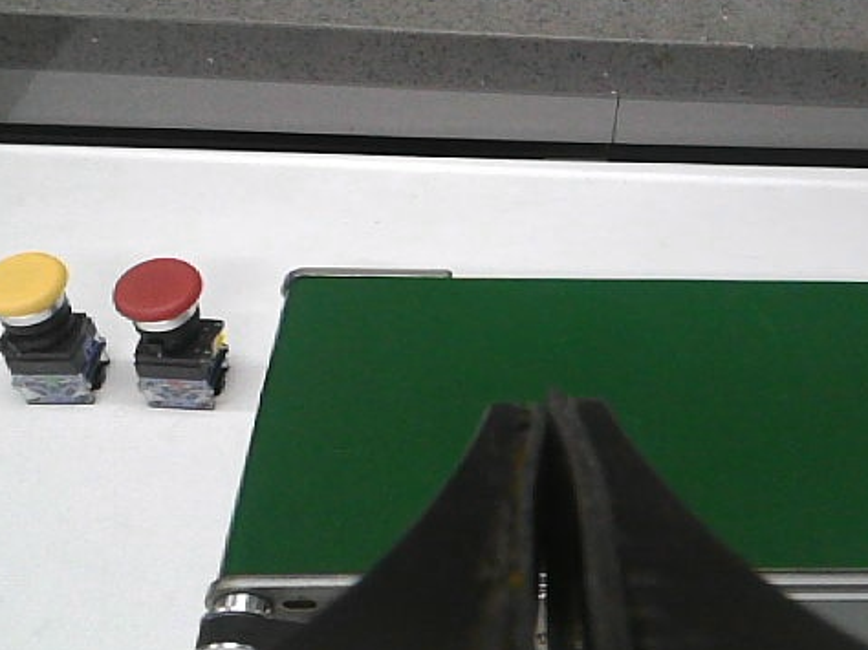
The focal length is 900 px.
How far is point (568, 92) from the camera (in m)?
0.578
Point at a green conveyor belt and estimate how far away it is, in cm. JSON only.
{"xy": [841, 423], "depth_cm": 38.3}
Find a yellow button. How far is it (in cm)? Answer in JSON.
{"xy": [22, 284], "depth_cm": 40.9}
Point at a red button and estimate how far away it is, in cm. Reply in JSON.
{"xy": [158, 290], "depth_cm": 41.1}
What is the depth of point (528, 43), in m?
0.550
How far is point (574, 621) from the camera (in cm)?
9.2
